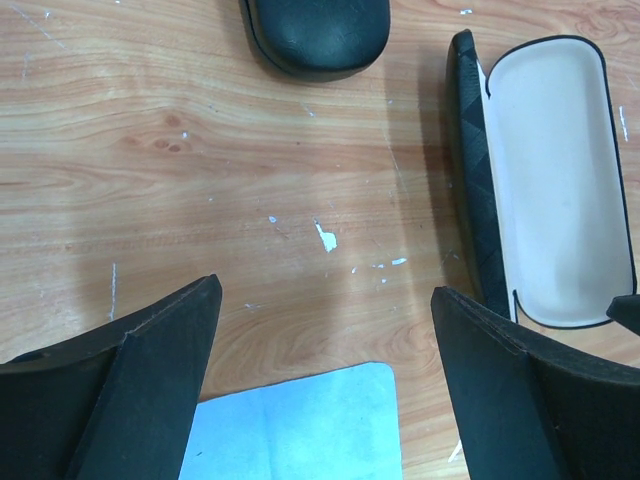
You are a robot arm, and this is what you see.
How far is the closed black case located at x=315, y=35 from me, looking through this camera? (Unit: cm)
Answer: 15.3 centimeters
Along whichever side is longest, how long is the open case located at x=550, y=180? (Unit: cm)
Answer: 15.8 centimeters
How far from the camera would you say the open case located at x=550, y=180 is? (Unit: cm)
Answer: 21.9 centimeters
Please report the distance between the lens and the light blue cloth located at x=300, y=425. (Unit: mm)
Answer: 181 millimeters
